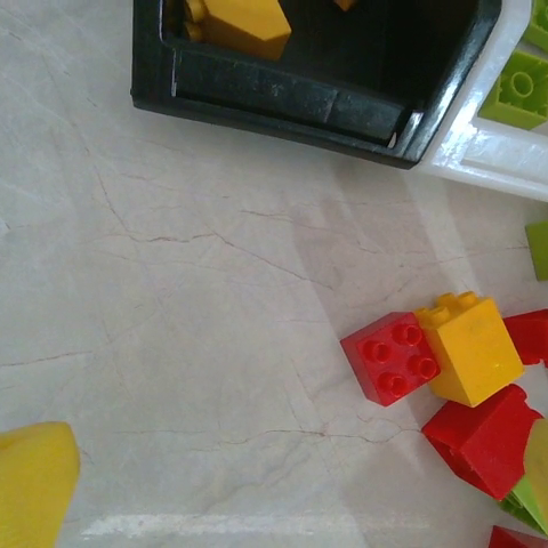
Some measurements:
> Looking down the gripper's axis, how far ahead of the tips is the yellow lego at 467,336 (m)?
approx. 0.094m
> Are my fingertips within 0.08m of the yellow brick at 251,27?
no
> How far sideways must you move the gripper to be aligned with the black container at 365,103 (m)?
0.027m right
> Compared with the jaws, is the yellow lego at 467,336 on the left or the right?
right
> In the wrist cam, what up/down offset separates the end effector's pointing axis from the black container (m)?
0.056m up
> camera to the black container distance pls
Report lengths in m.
approx. 0.178m
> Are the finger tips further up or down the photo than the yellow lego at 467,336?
down
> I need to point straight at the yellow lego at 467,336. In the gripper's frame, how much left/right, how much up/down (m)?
0.073m right; 0.036m down
